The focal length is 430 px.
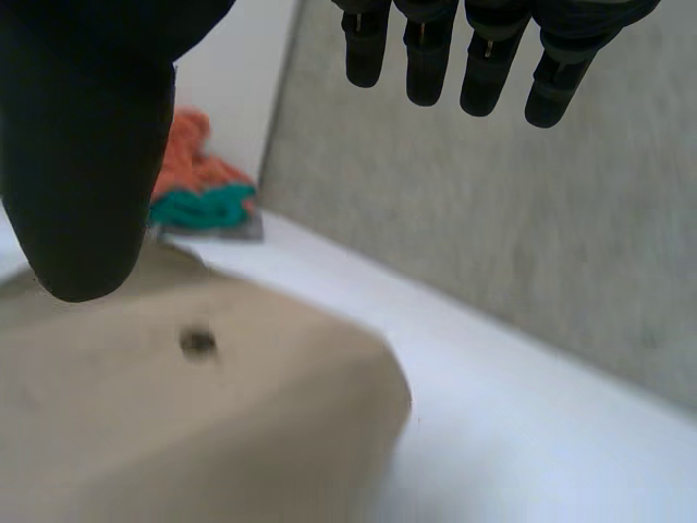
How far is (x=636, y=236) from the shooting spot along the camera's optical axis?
21.60 inches

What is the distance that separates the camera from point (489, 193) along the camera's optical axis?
26.12 inches

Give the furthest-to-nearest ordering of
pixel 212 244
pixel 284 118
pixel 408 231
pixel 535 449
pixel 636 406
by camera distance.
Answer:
pixel 284 118 → pixel 408 231 → pixel 212 244 → pixel 636 406 → pixel 535 449

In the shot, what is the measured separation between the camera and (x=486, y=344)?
0.553 meters

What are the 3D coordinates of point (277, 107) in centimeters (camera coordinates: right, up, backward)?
(-14.8, 33.0, -94.0)

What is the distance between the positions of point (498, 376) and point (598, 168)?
320 millimetres

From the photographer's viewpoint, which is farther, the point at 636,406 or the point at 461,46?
the point at 461,46

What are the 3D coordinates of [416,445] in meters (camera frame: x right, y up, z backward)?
(0.053, -0.139, -0.317)

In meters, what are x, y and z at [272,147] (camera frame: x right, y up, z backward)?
(-0.160, 0.246, -0.958)

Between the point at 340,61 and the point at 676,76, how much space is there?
0.539 meters

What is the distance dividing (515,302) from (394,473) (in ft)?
1.429

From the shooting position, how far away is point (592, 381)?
54.0 centimetres

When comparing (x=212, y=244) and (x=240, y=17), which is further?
(x=240, y=17)

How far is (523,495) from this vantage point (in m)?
0.297

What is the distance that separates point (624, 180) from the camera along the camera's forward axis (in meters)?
0.553

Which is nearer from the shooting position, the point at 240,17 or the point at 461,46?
the point at 461,46

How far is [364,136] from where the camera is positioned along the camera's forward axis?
803 millimetres

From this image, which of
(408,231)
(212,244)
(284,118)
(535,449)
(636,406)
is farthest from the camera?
(284,118)

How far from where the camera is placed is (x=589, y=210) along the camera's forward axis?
1.902ft

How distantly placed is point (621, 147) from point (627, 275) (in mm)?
166

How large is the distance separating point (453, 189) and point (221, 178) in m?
0.386

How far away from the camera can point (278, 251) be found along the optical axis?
68.9 cm

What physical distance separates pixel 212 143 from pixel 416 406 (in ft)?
2.265
